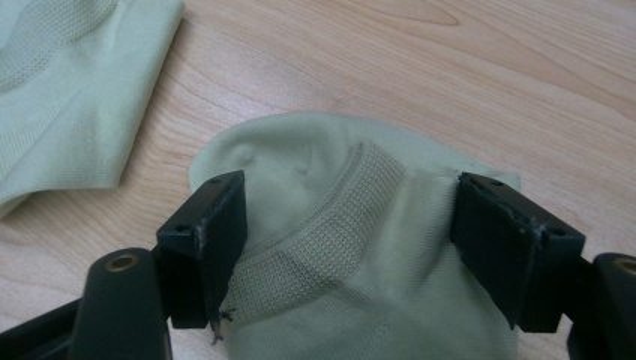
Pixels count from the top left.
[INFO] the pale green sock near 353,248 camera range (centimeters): 8.4
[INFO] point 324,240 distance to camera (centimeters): 8.3
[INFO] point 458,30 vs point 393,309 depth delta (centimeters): 5.8
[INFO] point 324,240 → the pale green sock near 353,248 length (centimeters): 0.8
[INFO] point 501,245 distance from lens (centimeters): 7.0
